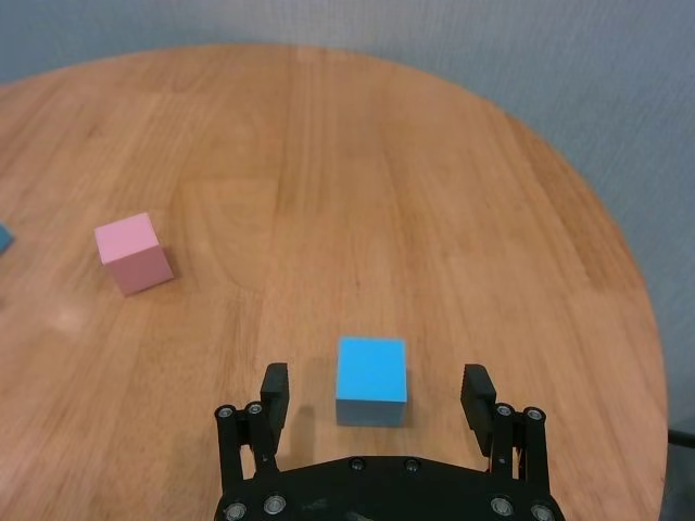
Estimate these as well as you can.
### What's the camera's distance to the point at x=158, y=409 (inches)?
Maybe 8.1 inches.

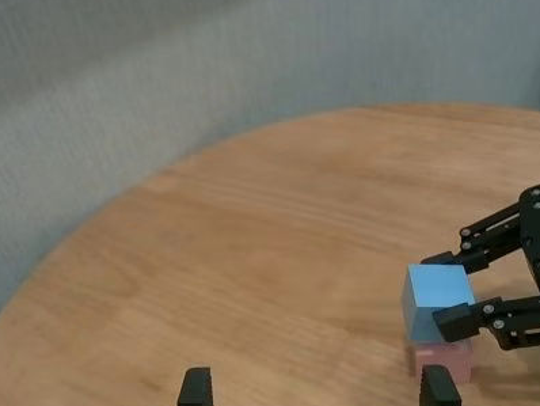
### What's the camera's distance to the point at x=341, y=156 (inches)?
Maybe 19.8 inches.

